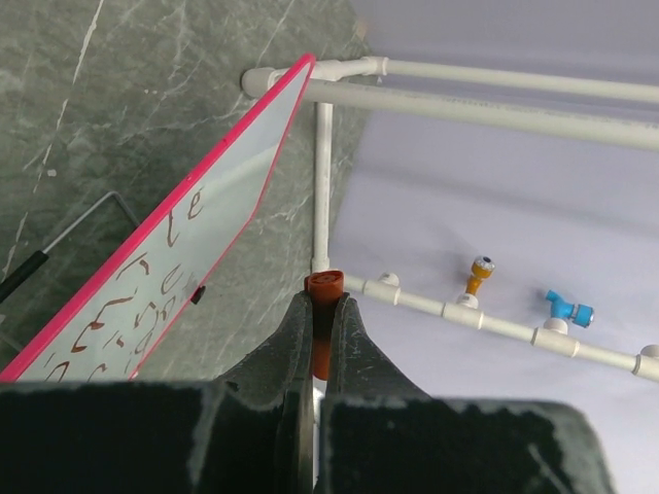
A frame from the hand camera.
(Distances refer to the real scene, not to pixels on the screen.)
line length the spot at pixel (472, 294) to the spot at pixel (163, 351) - 540 mm
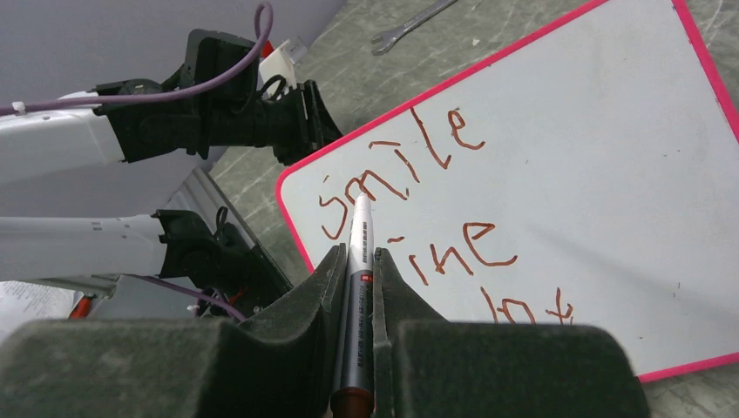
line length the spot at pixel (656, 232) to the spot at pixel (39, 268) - 561 mm
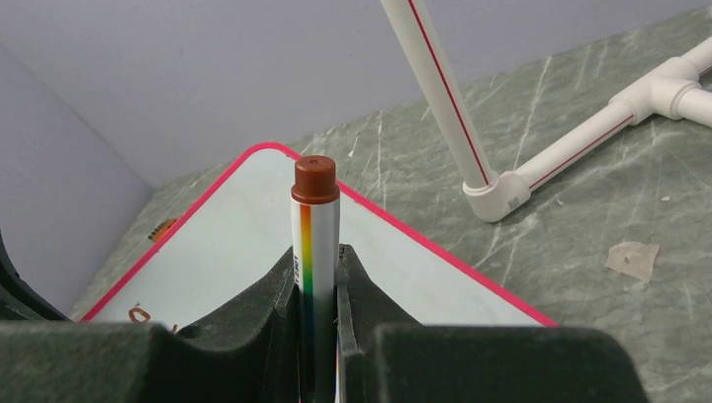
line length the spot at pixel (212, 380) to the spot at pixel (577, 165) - 436 mm
